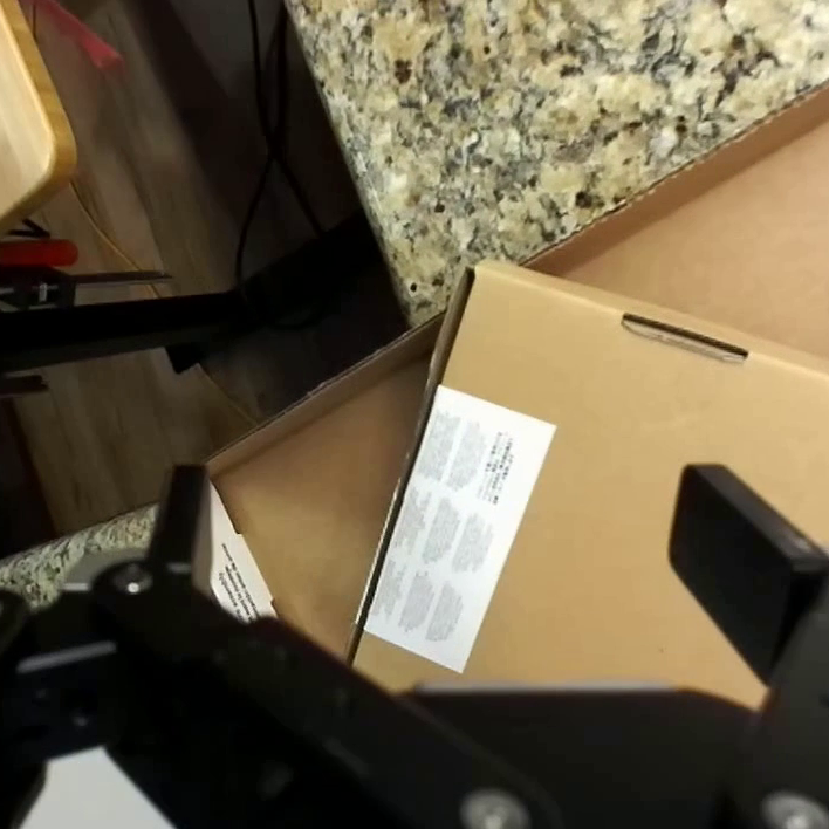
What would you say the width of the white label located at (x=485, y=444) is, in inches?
About 2.0 in

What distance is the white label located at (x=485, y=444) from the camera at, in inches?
About 14.1 in

